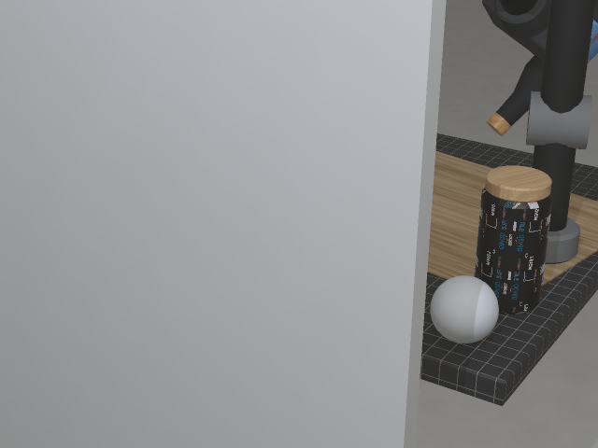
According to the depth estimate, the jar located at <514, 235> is 107.7 centimetres from the camera.
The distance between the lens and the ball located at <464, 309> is 103.2 centimetres.
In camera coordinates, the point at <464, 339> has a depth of 104.6 centimetres.
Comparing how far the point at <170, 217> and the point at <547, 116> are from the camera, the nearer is the point at <170, 217>.
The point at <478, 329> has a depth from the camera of 103.8 centimetres.
